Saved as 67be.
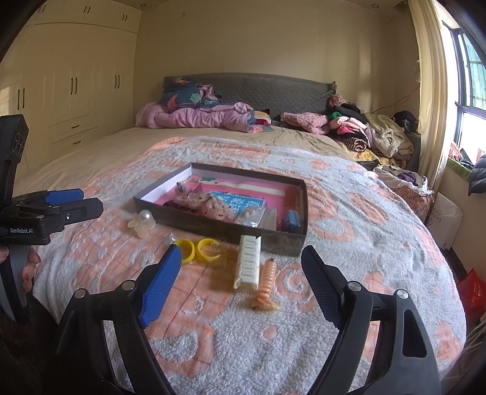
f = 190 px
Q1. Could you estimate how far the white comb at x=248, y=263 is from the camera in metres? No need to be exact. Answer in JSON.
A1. {"result_m": 0.21}

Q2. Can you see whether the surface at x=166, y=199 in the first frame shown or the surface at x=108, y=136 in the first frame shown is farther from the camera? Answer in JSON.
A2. {"result": "surface at x=108, y=136 in the first frame shown"}

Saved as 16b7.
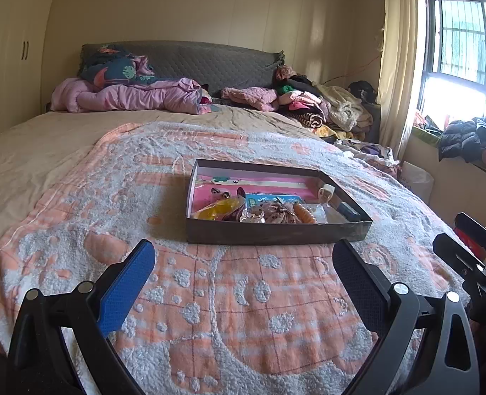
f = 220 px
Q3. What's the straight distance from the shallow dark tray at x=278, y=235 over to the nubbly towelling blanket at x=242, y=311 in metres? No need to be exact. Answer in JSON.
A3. {"result_m": 0.12}

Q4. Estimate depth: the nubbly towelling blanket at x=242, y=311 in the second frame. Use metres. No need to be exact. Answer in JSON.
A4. {"result_m": 0.21}

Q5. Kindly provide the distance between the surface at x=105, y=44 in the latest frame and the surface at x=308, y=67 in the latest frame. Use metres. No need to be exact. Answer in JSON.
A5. {"result_m": 2.36}

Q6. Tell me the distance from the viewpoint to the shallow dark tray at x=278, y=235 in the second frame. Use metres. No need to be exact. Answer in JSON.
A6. {"result_m": 0.30}

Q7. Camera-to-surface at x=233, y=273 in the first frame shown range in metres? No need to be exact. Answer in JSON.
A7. {"result_m": 0.23}

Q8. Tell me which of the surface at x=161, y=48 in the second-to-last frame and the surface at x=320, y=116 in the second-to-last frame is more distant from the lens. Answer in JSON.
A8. {"result": "surface at x=161, y=48 in the second-to-last frame"}

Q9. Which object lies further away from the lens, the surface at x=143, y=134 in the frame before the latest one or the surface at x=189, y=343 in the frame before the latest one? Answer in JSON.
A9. {"result": "surface at x=143, y=134 in the frame before the latest one"}

